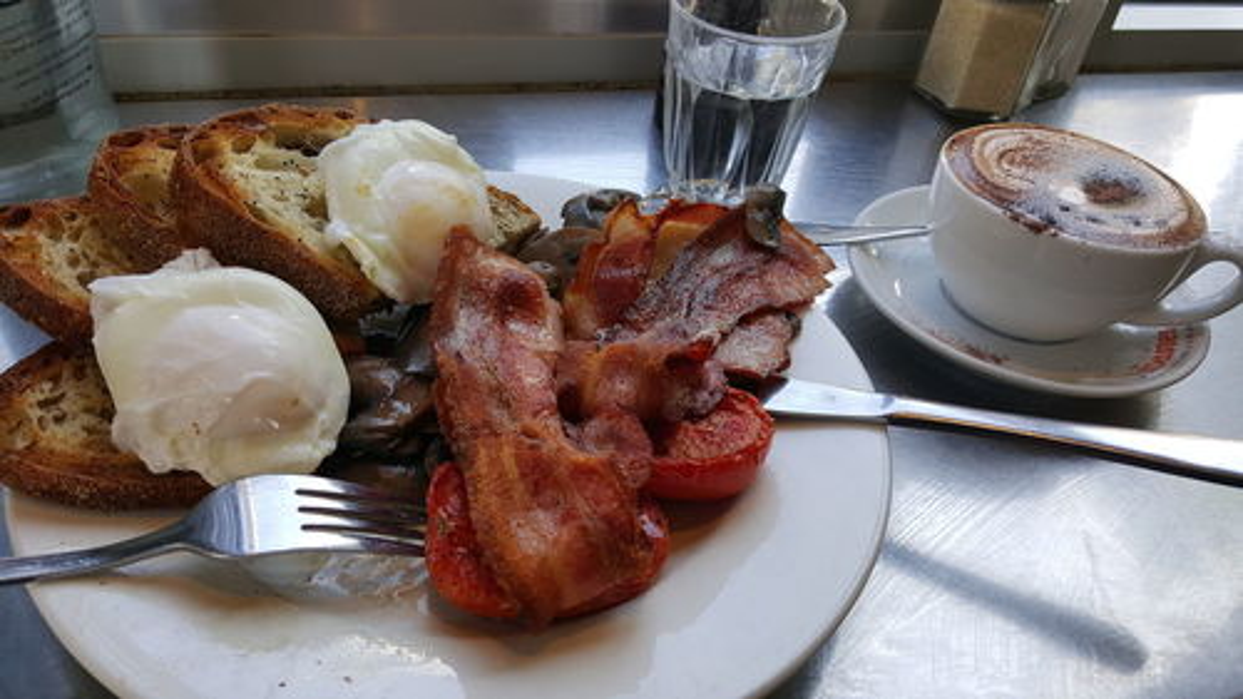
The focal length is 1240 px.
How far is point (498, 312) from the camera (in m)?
0.371
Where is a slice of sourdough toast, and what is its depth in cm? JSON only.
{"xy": [287, 202], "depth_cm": 40.0}
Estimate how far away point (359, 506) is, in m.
0.330
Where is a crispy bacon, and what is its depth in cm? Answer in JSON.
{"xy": [530, 446], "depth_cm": 33.4}
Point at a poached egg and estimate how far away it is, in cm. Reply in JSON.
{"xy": [217, 369], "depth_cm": 33.3}
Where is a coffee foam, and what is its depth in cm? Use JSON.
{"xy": [1075, 187], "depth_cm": 44.8}
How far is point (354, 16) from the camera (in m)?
0.579
